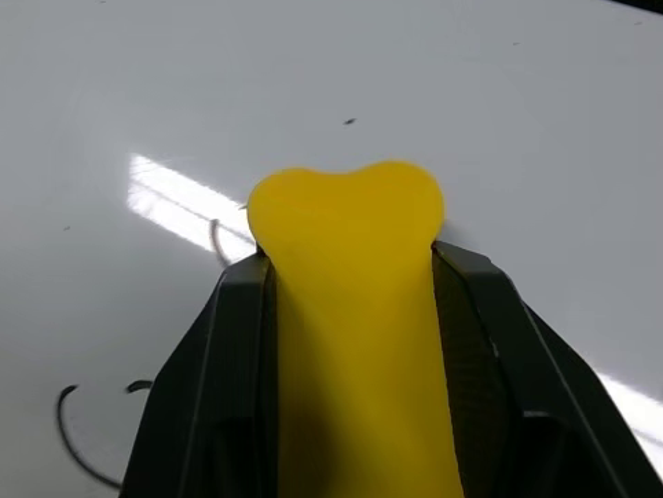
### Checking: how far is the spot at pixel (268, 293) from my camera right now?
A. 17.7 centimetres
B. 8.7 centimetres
B. 8.7 centimetres

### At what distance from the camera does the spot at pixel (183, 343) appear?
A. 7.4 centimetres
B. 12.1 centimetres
A. 7.4 centimetres

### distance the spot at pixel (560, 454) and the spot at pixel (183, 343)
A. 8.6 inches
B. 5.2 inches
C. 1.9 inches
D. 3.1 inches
C. 1.9 inches

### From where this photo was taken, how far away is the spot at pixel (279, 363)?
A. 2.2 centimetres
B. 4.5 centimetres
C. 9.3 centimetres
C. 9.3 centimetres

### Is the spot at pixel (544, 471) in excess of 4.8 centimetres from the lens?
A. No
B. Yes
B. Yes

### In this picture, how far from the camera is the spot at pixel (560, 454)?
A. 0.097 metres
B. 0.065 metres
B. 0.065 metres

